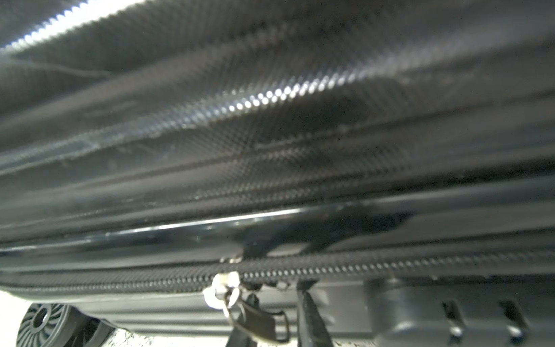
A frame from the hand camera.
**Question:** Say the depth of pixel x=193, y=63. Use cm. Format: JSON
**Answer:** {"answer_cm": 5.1}

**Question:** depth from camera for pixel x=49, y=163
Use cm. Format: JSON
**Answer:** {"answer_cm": 6.6}

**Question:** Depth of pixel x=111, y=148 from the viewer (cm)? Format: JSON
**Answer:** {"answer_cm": 6.1}

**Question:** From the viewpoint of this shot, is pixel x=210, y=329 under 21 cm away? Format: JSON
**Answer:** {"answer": true}

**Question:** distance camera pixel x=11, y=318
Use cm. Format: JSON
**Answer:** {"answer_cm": 26.0}

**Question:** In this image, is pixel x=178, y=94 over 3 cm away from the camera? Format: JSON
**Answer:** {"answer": true}

